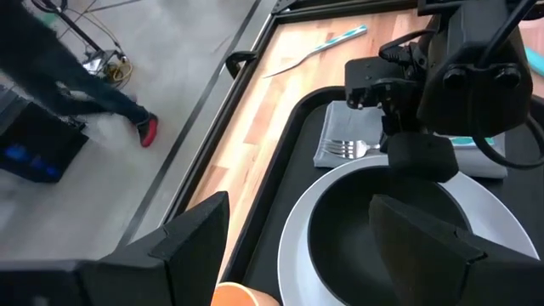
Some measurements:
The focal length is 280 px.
Q: How far off is pixel (242, 245) from whoever took this picture?
A: ~0.39 meters.
Q: Pixel (142, 145) — depth?
A: ~2.05 meters.
Q: Work out how far pixel (25, 189) is from the camera's viewpoint.
A: ~2.32 meters.
Q: Report the depth value at pixel (114, 65).
A: ~2.84 meters.
Q: Range to pixel (187, 129)?
A: ~1.95 meters.
